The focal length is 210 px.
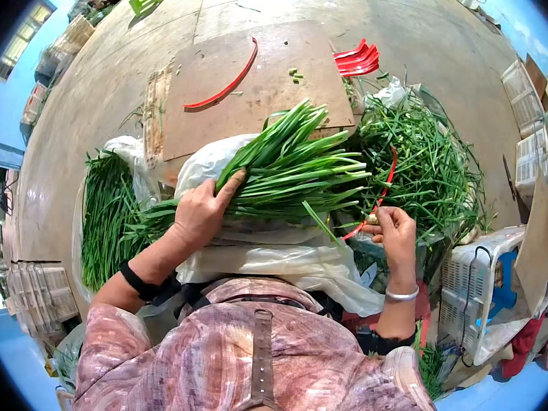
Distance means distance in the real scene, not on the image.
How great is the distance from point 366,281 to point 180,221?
713 mm

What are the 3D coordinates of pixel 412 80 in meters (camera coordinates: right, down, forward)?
(0.718, -0.666, 0.779)

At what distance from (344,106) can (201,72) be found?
39.5 cm

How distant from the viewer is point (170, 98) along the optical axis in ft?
1.582

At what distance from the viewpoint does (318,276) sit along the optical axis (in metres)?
0.358

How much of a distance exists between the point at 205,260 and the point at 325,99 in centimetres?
42.1

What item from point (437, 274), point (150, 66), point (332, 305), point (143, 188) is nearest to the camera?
point (332, 305)

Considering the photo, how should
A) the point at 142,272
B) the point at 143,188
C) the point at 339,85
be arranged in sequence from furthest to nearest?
1. the point at 143,188
2. the point at 339,85
3. the point at 142,272

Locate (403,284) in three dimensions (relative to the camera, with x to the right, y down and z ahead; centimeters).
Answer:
(20.7, 12.7, 27.4)

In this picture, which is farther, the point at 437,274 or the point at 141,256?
the point at 437,274

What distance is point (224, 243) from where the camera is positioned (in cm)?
38.2

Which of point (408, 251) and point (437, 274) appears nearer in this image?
point (408, 251)

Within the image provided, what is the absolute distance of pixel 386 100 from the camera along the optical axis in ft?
1.863

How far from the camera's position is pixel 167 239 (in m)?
0.295

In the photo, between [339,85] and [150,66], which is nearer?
[339,85]

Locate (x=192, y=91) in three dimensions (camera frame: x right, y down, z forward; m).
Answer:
(-0.222, -0.303, 0.471)

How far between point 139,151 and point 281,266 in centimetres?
54.6

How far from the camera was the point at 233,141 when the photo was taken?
0.410 meters

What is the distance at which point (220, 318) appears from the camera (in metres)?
0.220

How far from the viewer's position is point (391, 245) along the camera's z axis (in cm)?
28.7

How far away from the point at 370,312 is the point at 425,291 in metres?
0.534

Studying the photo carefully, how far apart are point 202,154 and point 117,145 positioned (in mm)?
454

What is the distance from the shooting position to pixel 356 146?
0.548 metres
